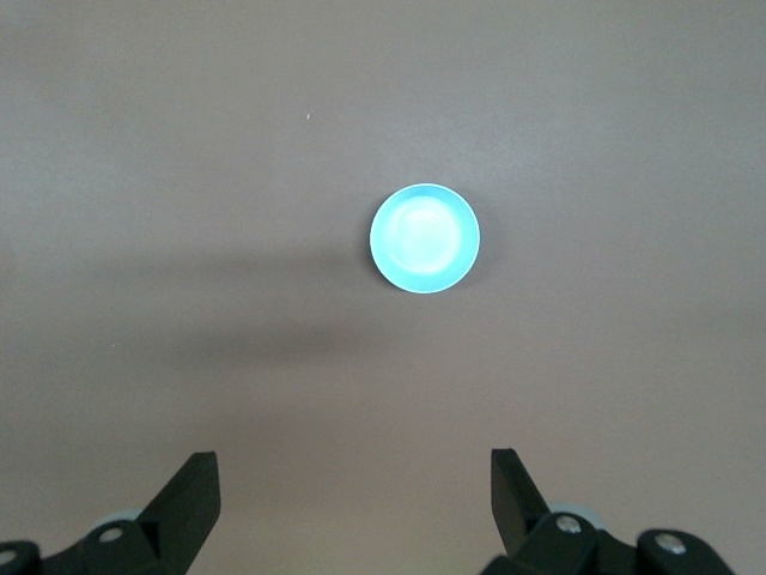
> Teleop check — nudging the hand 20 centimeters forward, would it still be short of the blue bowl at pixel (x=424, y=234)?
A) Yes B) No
A
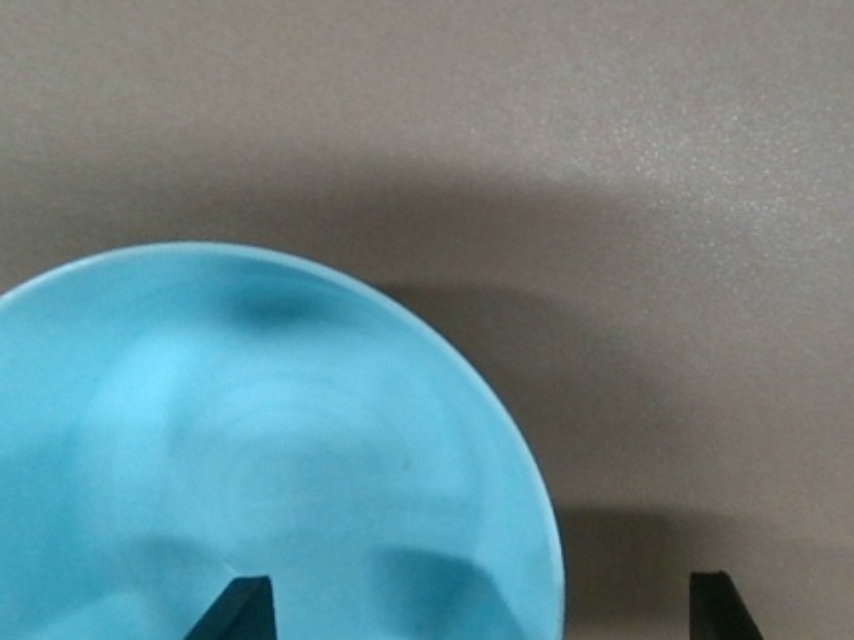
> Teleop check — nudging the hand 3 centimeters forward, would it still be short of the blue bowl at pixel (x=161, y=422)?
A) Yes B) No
B
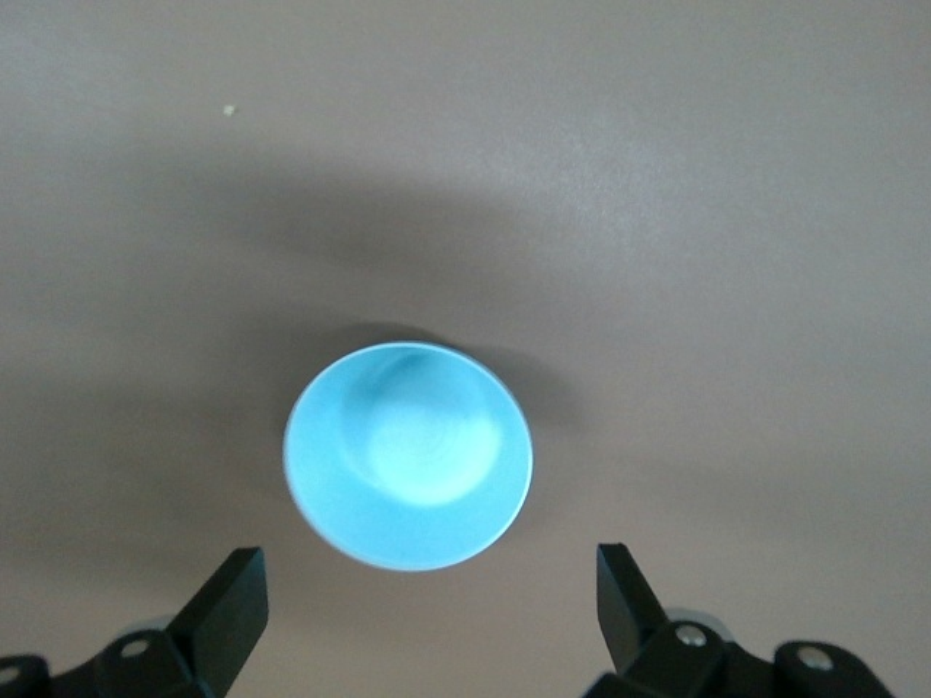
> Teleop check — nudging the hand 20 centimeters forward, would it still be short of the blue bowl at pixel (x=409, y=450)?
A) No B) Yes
A
